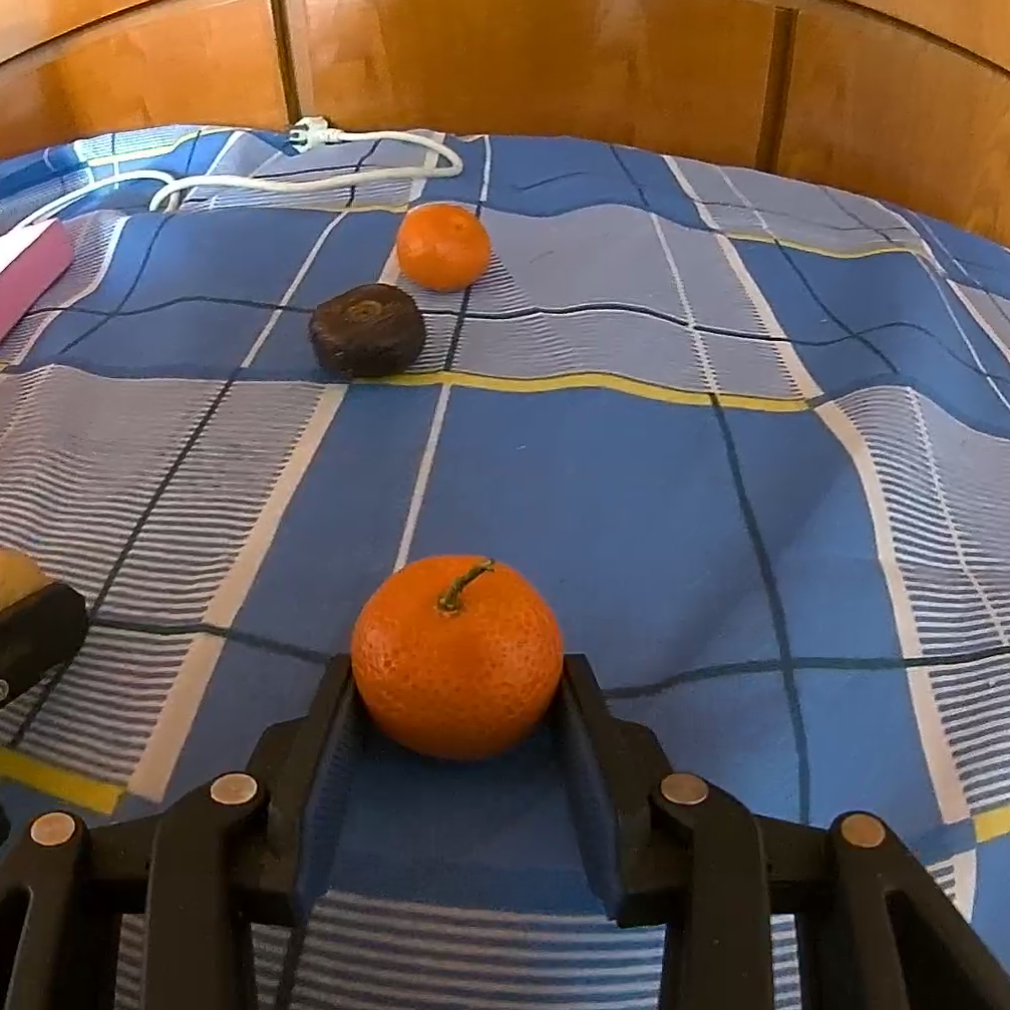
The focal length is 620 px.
Input: If a banner gradually covered the image from the top down, which of the mandarin at (455, 641) or the dark wrinkled fruit at (366, 329) would be hidden first?
A. the mandarin
B. the dark wrinkled fruit
Output: B
Input: If a fog effect that thickens with distance were added to this image, which of the mandarin at (455, 641) or the dark wrinkled fruit at (366, 329) would look more washed out?
A. the mandarin
B. the dark wrinkled fruit
Output: B
Input: Were the two exactly the same model, which would appear tinier in this gripper's view, the mandarin at (455, 641) or the dark wrinkled fruit at (366, 329)?
A. the mandarin
B. the dark wrinkled fruit
Output: B
